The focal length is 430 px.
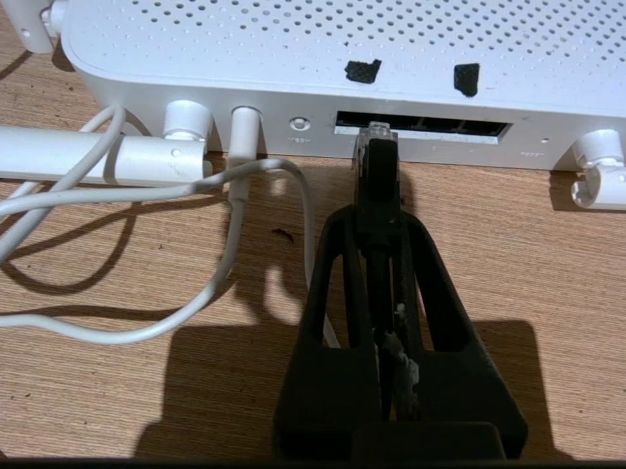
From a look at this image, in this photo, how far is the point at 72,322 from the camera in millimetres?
120

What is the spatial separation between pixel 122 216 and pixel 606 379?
15.4 cm

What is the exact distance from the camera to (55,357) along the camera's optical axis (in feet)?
0.381

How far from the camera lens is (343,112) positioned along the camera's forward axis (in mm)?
123

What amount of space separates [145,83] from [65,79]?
5.9 centimetres

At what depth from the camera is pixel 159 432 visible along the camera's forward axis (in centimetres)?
11.0

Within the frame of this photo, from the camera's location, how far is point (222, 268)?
11.9 centimetres

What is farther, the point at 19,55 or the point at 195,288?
the point at 19,55

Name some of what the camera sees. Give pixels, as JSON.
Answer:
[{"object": "ethernet cable", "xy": [377, 163]}]

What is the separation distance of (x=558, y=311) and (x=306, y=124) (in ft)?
0.318

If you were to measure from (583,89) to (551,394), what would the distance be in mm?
90

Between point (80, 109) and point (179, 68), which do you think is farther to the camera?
point (80, 109)

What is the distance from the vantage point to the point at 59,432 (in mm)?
109

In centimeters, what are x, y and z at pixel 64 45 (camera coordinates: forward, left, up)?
(11.6, 6.5, 5.0)

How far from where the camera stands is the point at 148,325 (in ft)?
0.394

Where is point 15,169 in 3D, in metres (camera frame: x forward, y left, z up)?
(0.114, 0.077, 0.017)

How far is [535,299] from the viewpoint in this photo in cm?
12.9

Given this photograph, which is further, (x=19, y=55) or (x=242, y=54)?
(x=19, y=55)
